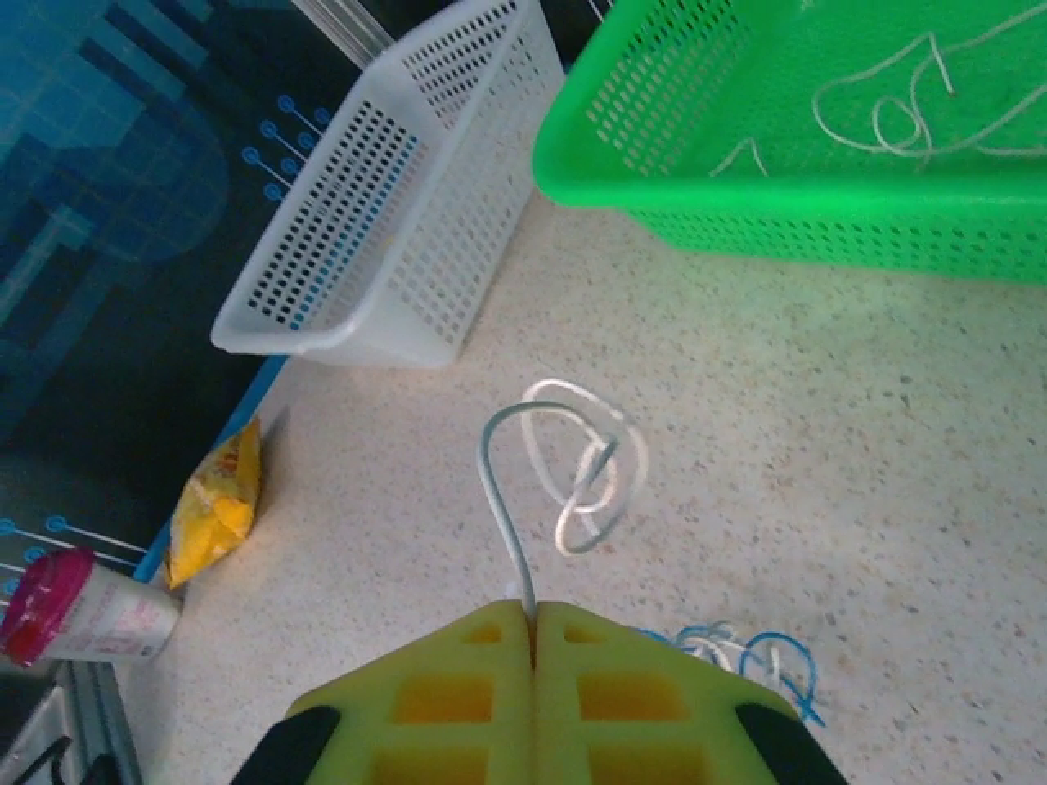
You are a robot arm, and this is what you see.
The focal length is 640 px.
| the yellow snack packet @ (221, 499) depth from viewpoint (inches) | 21.2 |
| the yellow snack packet @ (221, 499) longest dimension (inches) | 6.2 |
| the pink-lidded cup @ (74, 607) distance from lens (inches) | 20.1 |
